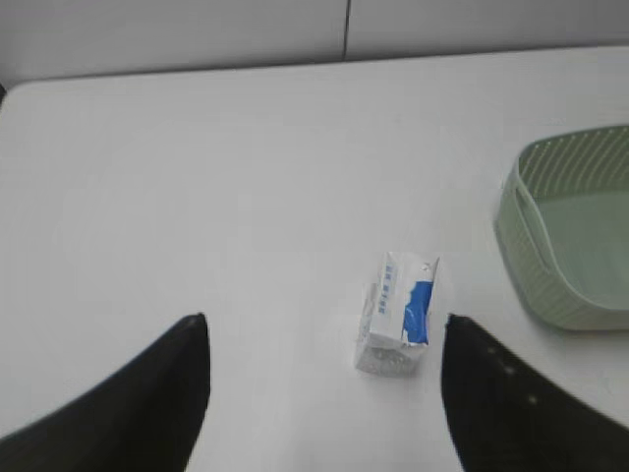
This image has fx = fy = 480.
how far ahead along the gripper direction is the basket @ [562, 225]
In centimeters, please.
Around 33.1cm

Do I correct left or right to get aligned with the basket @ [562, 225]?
Right

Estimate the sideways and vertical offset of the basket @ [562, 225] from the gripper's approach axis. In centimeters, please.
Right 22.8cm / down 9.2cm

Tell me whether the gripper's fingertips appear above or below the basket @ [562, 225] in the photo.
Below

